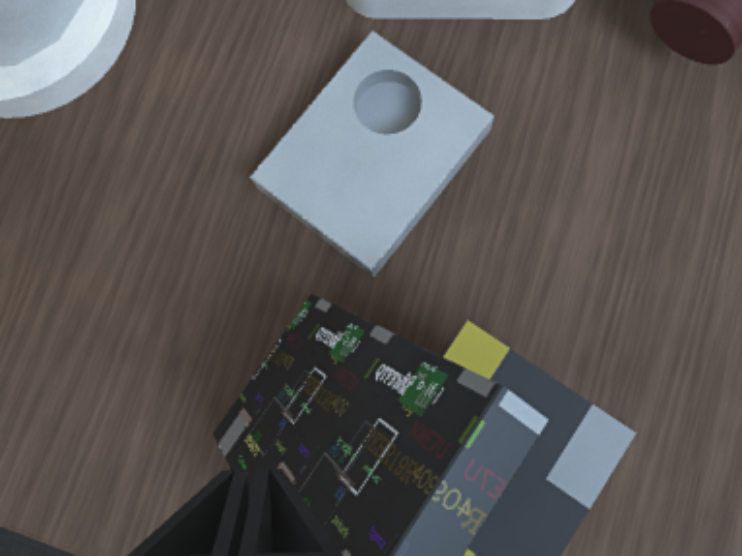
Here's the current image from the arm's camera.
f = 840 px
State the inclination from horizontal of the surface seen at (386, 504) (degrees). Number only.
63
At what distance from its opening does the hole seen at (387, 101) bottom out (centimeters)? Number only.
1.1
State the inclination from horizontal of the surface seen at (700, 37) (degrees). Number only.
90
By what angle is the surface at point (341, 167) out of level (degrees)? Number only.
0
